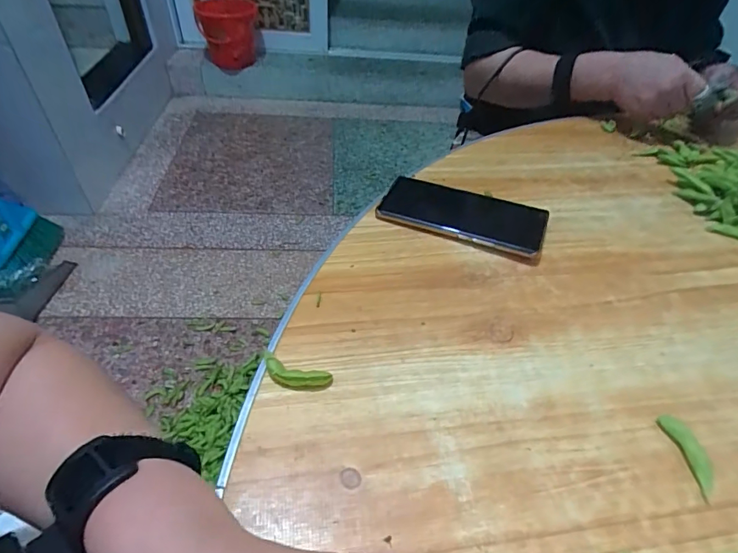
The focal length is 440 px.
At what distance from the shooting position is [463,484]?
272 millimetres

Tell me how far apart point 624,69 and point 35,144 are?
1.49 metres

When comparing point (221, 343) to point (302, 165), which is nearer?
point (221, 343)

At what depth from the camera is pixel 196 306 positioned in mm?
1241

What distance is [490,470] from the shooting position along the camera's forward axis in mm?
280

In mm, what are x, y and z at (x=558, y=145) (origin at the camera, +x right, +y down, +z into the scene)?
(239, -166, 549)

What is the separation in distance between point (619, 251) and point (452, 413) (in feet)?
0.84

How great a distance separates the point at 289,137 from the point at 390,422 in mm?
1411

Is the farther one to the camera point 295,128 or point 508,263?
point 295,128

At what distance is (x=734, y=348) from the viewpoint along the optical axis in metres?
0.35

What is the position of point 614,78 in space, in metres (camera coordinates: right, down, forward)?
(0.317, -0.256, 0.562)

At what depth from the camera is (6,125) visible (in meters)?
1.23

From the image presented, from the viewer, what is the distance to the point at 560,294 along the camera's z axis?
386 millimetres

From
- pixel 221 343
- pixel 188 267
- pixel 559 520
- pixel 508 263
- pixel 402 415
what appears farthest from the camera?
pixel 188 267

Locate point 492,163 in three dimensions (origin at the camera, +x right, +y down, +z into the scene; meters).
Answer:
(0.147, -0.136, 0.520)

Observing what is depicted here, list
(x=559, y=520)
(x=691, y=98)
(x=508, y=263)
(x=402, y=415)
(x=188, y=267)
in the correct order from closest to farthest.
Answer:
(x=559, y=520), (x=402, y=415), (x=508, y=263), (x=691, y=98), (x=188, y=267)

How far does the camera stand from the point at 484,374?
32.8 centimetres

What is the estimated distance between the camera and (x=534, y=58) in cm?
60.4

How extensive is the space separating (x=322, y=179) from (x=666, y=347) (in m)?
1.31

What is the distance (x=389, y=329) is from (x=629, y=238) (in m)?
0.28

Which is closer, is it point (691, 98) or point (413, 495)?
point (413, 495)

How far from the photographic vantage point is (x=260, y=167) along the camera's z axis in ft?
4.93

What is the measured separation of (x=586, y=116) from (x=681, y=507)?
504mm
